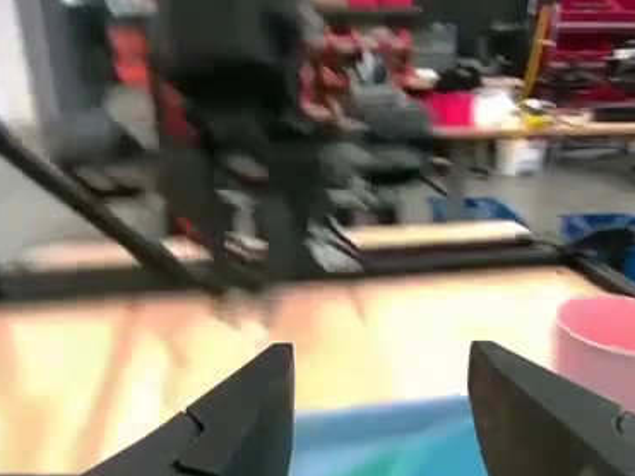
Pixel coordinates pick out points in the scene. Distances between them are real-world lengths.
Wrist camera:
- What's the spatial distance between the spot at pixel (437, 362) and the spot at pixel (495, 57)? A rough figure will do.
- 358 centimeters
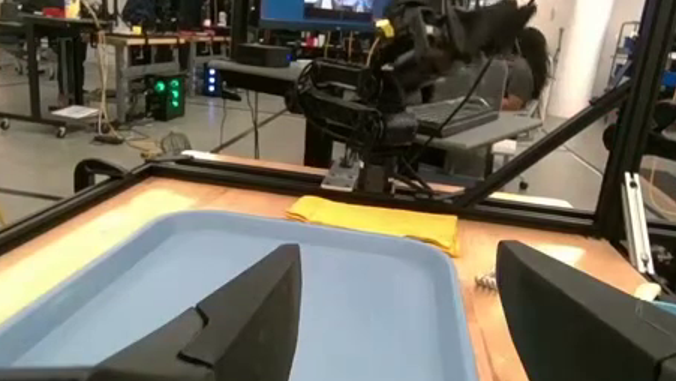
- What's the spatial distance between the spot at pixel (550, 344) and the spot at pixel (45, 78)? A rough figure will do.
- 490 centimeters
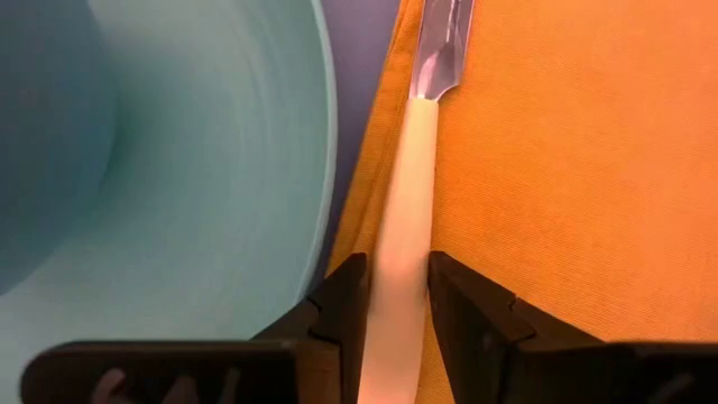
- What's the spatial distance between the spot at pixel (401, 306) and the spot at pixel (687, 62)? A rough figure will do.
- 12 centimeters
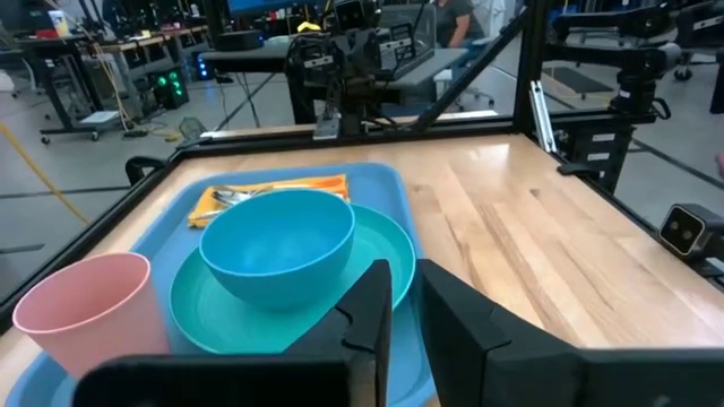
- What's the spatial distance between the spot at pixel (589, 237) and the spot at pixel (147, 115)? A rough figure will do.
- 436 centimeters
